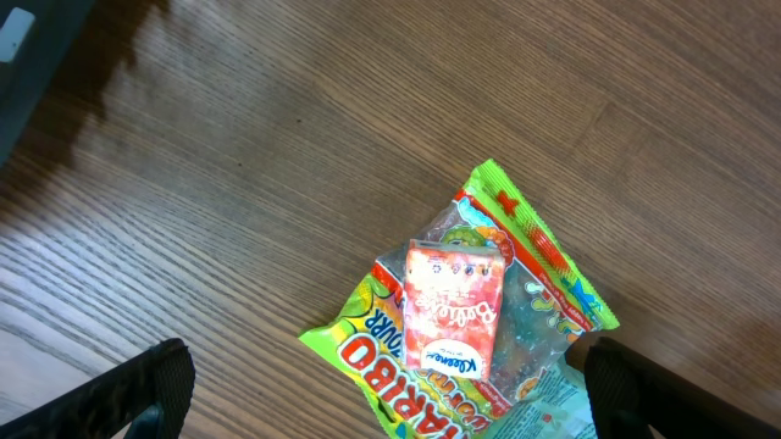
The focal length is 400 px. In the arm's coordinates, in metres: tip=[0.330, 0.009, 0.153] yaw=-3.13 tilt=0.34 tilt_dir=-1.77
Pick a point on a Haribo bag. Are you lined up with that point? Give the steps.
Haribo bag: pixel (427, 404)
Going straight down, the gripper lands at: (372, 239)
Error right in the image ≈ 0.034 m
Error up in the image ≈ -0.100 m
Image right, in the arm's axes = (cos(yaw), sin(yaw)) = (cos(-3.13), sin(-3.13)) = (-1.000, -0.012)
Image up, in the arm's axes = (-sin(yaw), cos(yaw)) = (0.012, -1.000)
Move = error right × image right + error up × image up = 0.034 × (-1.000, -0.012) + (-0.100) × (0.012, -1.000) = (-0.035, 0.100) m
New position = tip + move = (0.330, 0.009) + (-0.035, 0.100) = (0.295, 0.109) m
Length of the move = √((-0.035)² + 0.100²) = 0.106 m
Lined up (within 0.02 m)? 0.106 ≥ 0.02, so no
